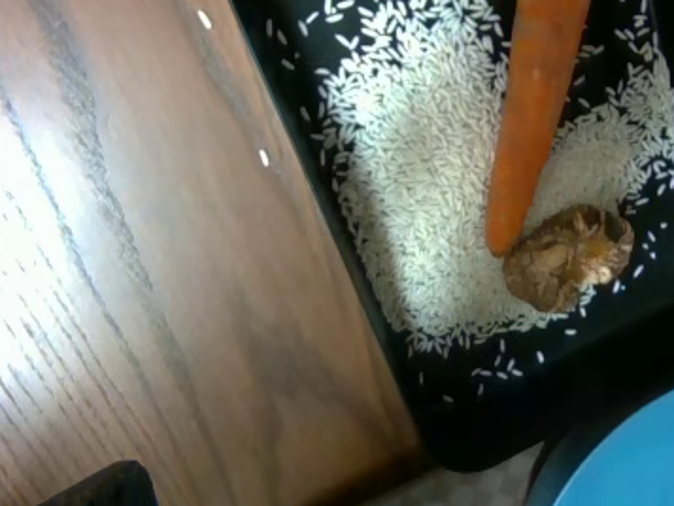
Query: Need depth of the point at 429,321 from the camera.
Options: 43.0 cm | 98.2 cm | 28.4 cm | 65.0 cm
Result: 28.4 cm
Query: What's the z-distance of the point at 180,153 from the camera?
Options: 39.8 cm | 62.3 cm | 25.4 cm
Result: 25.4 cm
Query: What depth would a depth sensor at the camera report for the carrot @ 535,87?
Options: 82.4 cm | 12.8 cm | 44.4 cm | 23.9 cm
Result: 23.9 cm
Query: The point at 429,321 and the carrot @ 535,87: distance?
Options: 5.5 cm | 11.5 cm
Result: 11.5 cm
